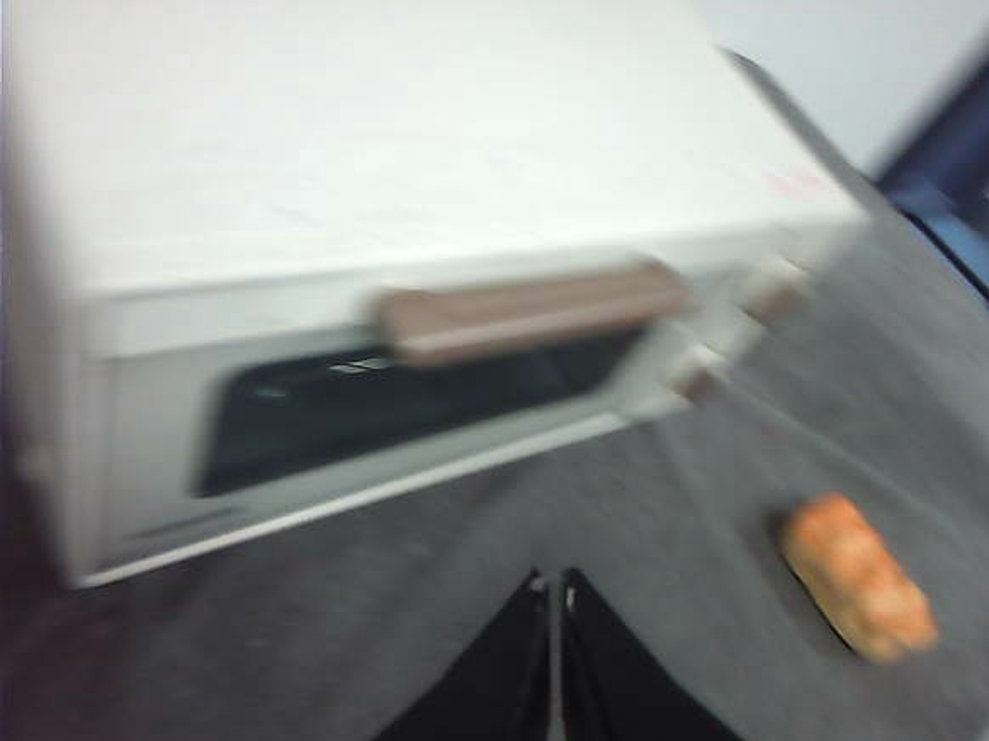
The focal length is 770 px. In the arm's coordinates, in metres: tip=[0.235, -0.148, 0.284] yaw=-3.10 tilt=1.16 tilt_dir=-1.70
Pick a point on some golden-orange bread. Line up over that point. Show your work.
Golden-orange bread: at (857, 575)
Spot straight below the gripper: below the picture
Error right in the picture ≈ 0.286 m
Error up in the picture ≈ 0.199 m
Picture right, in the arm's axes = (cos(yaw), sin(yaw)) = (cos(-3.10), sin(-3.10)) = (-0.999, -0.042)
Picture up, in the arm's axes = (-sin(yaw), cos(yaw)) = (0.042, -0.999)
Move = error right × picture right + error up × picture up = 0.286 × (-0.999, -0.042) + 0.199 × (0.042, -0.999) = (-0.277, -0.211) m
Goal = tip + move = (0.235, -0.148) + (-0.277, -0.211) = (-0.042, -0.359) m
Distance to move = √((-0.277)² + (-0.211)²) = 0.348 m
Lined up already (within 0.02 m)? 0.348 ≥ 0.02, so no
